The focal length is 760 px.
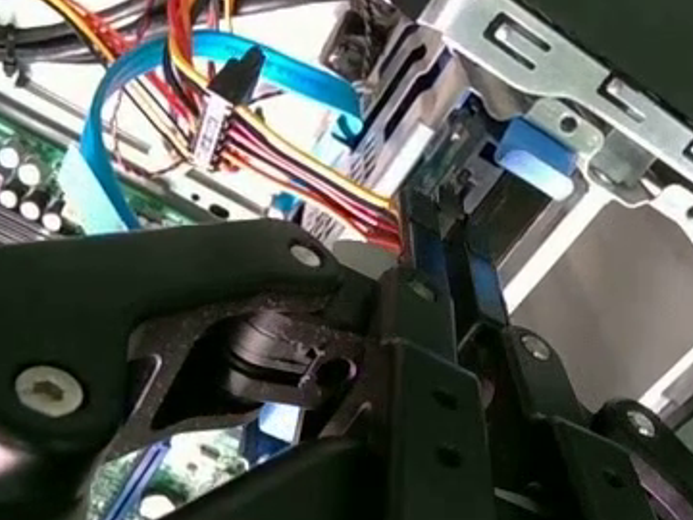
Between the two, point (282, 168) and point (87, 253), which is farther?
point (282, 168)

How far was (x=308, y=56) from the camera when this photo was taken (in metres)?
0.301

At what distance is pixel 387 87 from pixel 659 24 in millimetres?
105

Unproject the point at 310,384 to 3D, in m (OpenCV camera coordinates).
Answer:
(-0.005, 0.019, 0.113)

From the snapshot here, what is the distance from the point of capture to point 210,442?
38.3 cm

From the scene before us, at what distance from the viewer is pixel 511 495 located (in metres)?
0.095

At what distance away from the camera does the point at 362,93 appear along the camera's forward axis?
23.5 cm

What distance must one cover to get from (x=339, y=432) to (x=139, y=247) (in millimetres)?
36

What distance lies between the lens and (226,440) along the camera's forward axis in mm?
383

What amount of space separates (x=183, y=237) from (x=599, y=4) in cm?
7.9

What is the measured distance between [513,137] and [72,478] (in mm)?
111

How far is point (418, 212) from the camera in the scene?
15.1cm

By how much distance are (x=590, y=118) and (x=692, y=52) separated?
0.026 metres

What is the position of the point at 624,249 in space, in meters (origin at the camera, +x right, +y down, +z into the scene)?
(0.093, -0.003, 0.252)

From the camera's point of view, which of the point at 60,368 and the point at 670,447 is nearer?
the point at 60,368

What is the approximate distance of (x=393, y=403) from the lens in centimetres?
8.8

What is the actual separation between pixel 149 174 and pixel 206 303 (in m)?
0.235

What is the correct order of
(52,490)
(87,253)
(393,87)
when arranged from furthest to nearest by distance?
(393,87)
(87,253)
(52,490)

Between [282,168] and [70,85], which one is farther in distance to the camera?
[70,85]

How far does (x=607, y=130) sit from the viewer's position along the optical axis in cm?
15.9

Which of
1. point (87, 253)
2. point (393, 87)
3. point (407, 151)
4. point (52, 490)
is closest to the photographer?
point (52, 490)

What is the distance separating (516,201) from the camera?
0.167m

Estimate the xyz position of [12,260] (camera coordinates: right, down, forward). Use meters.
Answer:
(-0.036, 0.000, 0.084)
